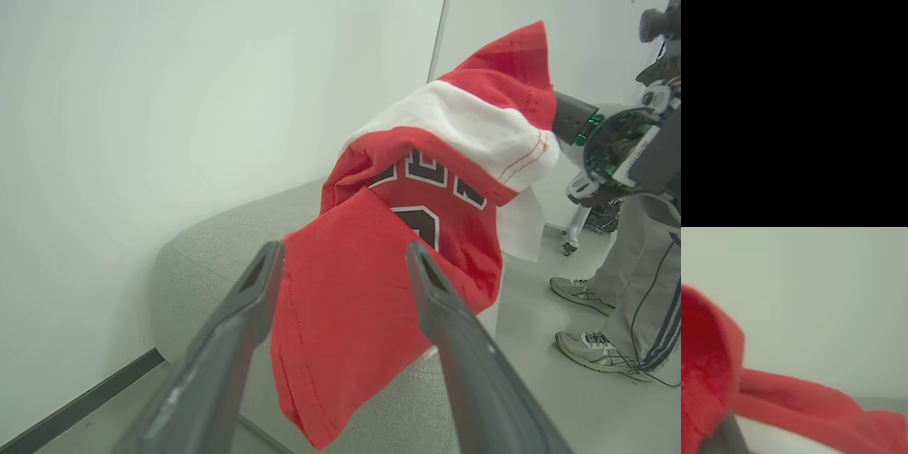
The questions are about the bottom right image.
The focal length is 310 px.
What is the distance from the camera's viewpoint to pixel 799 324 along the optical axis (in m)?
0.632

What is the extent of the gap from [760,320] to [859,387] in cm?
25.7

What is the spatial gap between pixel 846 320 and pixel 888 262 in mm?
126

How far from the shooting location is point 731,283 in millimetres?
560

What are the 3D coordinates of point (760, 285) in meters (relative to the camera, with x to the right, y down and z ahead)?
(-0.059, -0.101, 0.577)

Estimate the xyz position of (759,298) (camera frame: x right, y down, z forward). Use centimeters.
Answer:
(-6.4, -7.8, 58.7)

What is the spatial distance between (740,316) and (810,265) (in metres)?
0.159

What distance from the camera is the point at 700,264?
1.732ft

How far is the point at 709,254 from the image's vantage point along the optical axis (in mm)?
525

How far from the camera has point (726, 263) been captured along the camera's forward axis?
1.773 feet

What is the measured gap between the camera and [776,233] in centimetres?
54.2

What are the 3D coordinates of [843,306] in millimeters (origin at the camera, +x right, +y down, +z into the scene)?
(87, -65, 635)

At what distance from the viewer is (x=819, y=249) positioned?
574 millimetres

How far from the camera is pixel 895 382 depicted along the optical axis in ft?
2.435

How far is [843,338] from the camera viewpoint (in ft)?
2.191

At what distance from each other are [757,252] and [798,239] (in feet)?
0.244

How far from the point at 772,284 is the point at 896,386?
350mm

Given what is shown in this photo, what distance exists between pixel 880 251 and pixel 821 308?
141 mm
